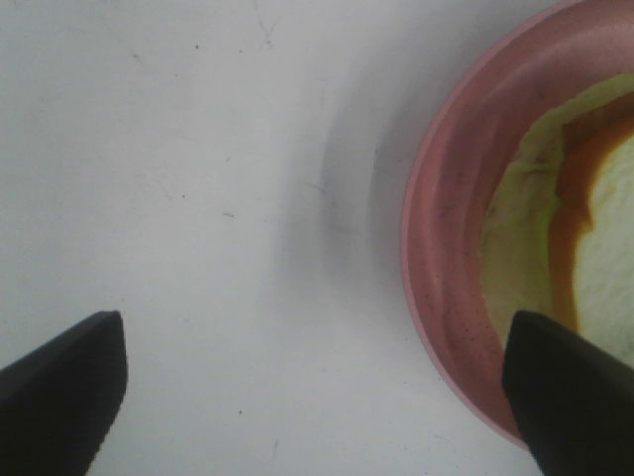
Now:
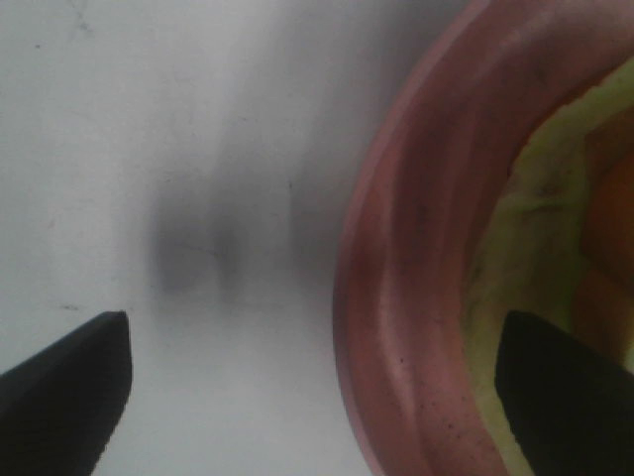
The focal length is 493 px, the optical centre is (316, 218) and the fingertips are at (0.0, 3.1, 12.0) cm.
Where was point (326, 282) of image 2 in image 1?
[394, 219]
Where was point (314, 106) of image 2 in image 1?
[397, 102]
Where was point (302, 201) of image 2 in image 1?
[382, 163]
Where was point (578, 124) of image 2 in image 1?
[559, 119]
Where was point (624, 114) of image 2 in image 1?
[588, 114]
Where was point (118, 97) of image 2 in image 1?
[280, 86]
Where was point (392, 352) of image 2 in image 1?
[432, 269]
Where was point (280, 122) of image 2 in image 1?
[374, 110]
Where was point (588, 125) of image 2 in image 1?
[566, 120]
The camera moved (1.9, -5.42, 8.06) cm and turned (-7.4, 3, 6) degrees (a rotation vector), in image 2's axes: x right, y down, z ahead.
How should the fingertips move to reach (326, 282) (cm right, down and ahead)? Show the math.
Match in image 1: (394, 219)
Lens distortion: small
With the camera's turn undone = (394, 219) rotated by (7.4, -3, -6) degrees = (365, 148)
Parallax in y = 148 - 282 = -134 px
Pixels from centre = 148 - 218 = -70 px
Depth = (focal length * move down - pixels from centre * move ahead) / parallax = (493 * (-5.42) - (-70) * 8.06) / (-134) = (-2672.06 - (-564.2)) / (-134) = -2107.86 / (-134) = 15.7 cm
Right of the camera = (x - centre x) * depth / focal length = (326 - 316) * 15.7 / 493 = 0.3 cm
Down from the camera = (y - centre y) * depth / focal length = (282 - 218) * 15.7 / 493 = 2.0 cm
Offset = (right, down, depth) - fingertips = (0.3, 2.0, 15.7) - (0.0, 3.1, 12.0) = (0.3, -1.1, 3.7) cm
Would closing now pinch that exact spot? no
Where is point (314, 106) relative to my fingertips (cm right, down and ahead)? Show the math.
Match in image 1: (397, 102)
Lens distortion: small
With the camera's turn undone = (397, 102) rotated by (7.4, -3, -6) degrees = (357, 27)
Parallax in y = 27 - 106 = -79 px
Pixels from centre = 27 - 218 = -191 px
Depth = (focal length * move down - pixels from centre * move ahead) / parallax = (493 * (-5.42) - (-191) * 8.06) / (-79) = (-2672.06 - (-1539.46)) / (-79) = -1132.6 / (-79) = 14.3 cm
Right of the camera = (x - centre x) * depth / focal length = (314 - 316) * 14.3 / 493 = -0.1 cm
Down from the camera = (y - centre y) * depth / focal length = (106 - 218) * 14.3 / 493 = -3.2 cm
Offset = (right, down, depth) - fingertips = (-0.1, -3.2, 14.3) - (0.0, 3.1, 12.0) = (-0.1, -6.3, 2.3) cm
Would closing now pinch that exact spot? no
